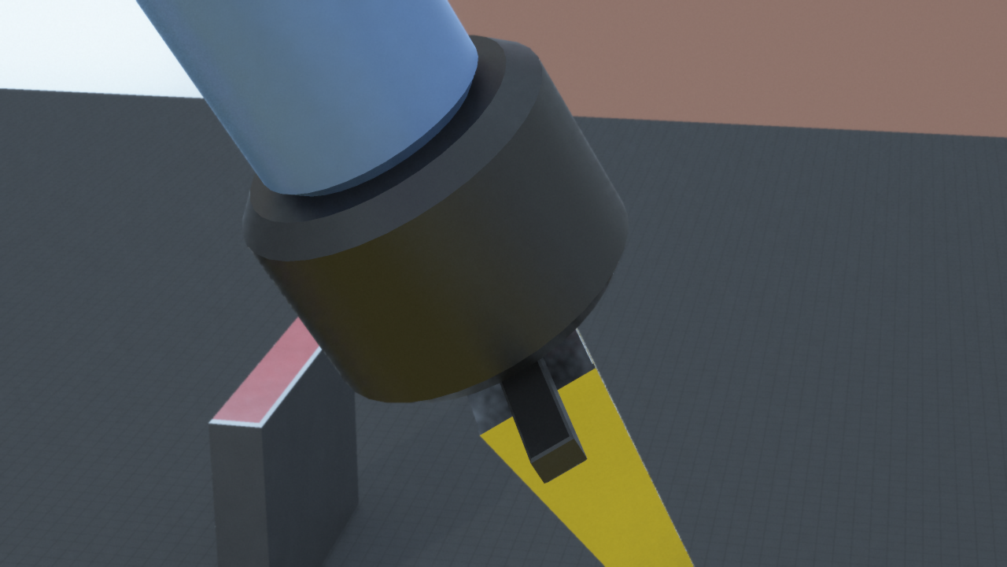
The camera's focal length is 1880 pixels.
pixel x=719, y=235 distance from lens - 4.011 m
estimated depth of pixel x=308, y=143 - 0.323 m
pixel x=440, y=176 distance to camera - 0.323 m
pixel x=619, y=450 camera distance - 0.360 m
